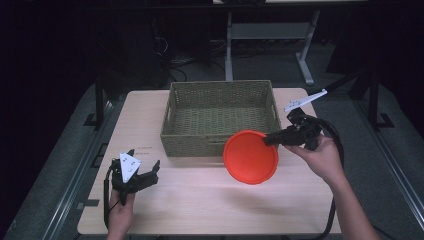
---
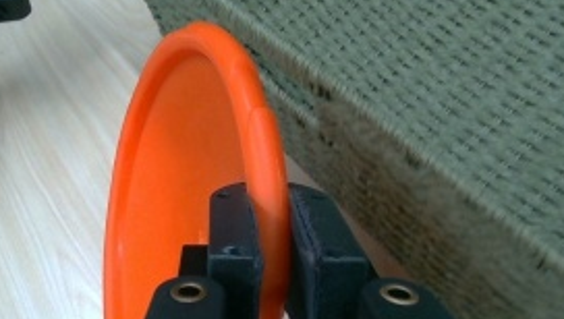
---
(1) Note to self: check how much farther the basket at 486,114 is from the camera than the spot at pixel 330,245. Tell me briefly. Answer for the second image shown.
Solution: About 24.5 centimetres.
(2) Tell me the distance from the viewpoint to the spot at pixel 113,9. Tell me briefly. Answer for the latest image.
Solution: About 46.3 centimetres.
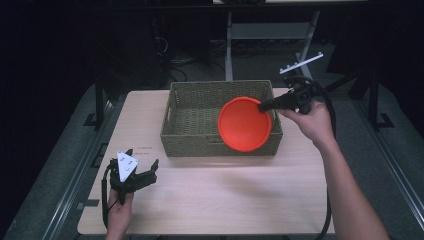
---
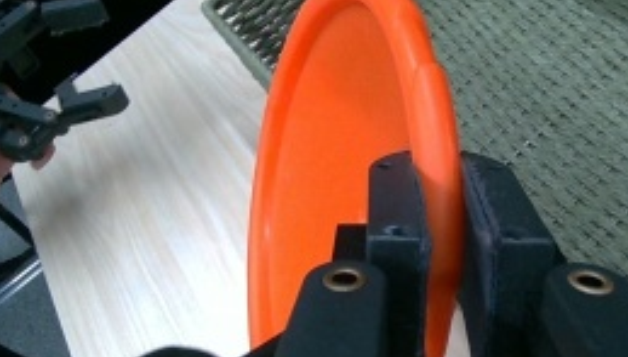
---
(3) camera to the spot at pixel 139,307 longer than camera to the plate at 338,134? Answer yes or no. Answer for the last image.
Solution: yes
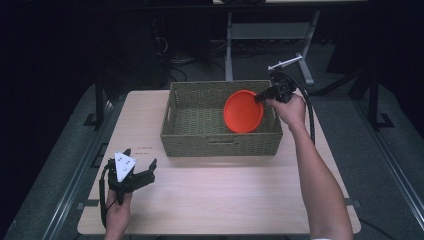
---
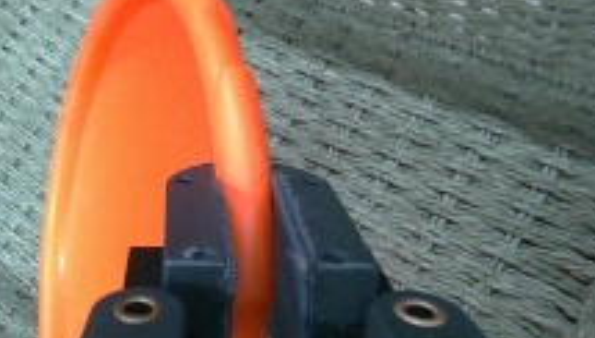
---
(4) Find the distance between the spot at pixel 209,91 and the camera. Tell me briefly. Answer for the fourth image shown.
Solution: I'd say 52.1 centimetres.
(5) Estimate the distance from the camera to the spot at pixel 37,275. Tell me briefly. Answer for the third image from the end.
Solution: Around 159.1 centimetres.
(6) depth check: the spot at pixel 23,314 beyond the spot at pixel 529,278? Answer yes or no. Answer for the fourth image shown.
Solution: yes
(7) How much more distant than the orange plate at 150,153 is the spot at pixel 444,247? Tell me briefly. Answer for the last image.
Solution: 6.5 centimetres, approximately.
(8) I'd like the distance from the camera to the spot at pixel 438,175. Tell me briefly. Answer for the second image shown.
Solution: Roughly 18.1 centimetres from the viewpoint.
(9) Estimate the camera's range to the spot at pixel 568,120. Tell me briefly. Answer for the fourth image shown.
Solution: Its depth is about 34.3 centimetres.
